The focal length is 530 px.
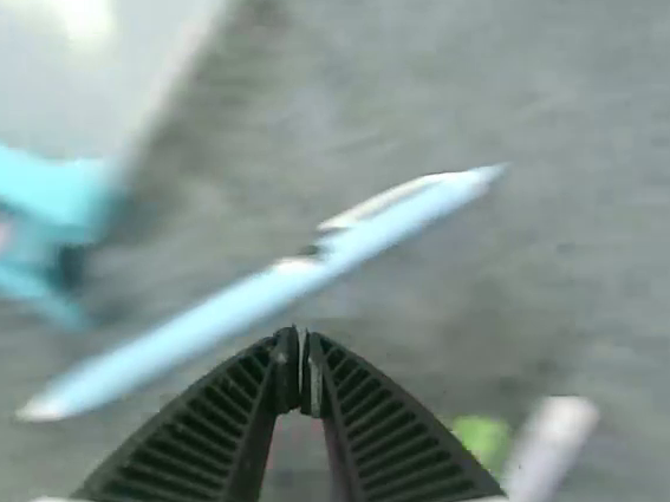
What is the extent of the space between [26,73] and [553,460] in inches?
7.49

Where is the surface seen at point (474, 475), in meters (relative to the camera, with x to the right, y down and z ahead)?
(0.022, 0.036, 0.085)

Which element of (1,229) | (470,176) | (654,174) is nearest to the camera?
(1,229)

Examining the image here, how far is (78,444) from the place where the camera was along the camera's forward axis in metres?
0.13

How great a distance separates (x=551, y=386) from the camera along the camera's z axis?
17.1 cm

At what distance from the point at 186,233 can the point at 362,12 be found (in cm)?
9.5

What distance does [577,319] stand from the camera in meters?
0.18

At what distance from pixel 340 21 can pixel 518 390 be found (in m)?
0.13

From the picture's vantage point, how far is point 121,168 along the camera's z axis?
0.15 meters

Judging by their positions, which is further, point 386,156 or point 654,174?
point 654,174

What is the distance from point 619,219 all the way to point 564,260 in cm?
2.9

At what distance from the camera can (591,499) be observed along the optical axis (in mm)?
167

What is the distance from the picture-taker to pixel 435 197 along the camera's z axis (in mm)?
166

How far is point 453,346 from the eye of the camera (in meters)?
0.17

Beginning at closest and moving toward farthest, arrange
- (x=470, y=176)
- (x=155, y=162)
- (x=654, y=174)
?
1. (x=155, y=162)
2. (x=470, y=176)
3. (x=654, y=174)

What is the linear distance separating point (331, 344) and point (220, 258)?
0.156 ft

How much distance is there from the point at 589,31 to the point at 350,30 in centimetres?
9.5

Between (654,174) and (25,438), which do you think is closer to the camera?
(25,438)

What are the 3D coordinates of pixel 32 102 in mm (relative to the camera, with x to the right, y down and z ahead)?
(-83, -41, 148)

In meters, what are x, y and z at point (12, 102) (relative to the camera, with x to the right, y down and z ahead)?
(-0.087, -0.040, 0.147)

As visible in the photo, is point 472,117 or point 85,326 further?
point 472,117

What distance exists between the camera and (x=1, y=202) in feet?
0.41

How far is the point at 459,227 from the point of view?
6.85 inches
